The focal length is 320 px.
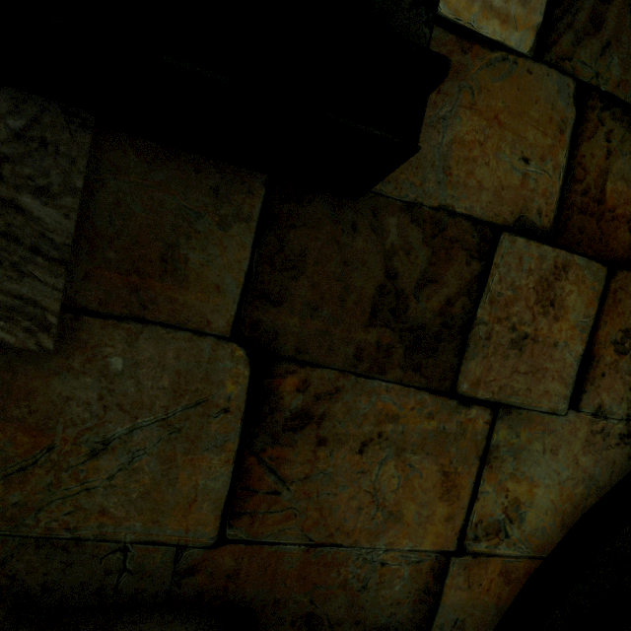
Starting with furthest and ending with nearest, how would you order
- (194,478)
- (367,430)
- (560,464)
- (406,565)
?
(560,464) > (406,565) > (367,430) > (194,478)

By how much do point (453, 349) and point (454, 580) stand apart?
3.28 feet

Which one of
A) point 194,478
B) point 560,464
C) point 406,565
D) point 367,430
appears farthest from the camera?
point 560,464

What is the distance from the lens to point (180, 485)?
42.3 inches

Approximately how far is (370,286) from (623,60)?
4.69 feet

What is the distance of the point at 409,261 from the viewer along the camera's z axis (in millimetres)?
1178

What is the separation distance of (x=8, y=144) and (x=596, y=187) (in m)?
2.05

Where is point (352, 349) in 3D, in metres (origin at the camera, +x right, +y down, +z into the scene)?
(0.14, 0.13, 1.16)

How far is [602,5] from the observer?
1254 millimetres

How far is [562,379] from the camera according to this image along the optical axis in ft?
4.50

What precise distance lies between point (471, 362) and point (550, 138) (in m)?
0.95

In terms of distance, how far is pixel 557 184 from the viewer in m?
1.28

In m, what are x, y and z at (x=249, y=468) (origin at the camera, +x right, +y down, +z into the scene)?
(-0.23, 0.54, 1.12)

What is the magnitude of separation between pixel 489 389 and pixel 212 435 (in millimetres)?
1097

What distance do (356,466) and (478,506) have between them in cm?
60

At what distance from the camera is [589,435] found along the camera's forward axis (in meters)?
1.43

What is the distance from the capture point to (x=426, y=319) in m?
1.21

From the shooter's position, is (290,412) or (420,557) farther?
(420,557)

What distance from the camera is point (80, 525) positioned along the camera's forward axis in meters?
1.02

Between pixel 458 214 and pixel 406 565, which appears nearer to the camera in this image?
pixel 458 214

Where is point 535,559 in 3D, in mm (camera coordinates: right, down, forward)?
(997, 1104, 1428)

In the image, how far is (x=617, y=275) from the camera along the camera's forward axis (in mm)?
1385

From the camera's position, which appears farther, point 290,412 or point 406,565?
point 406,565
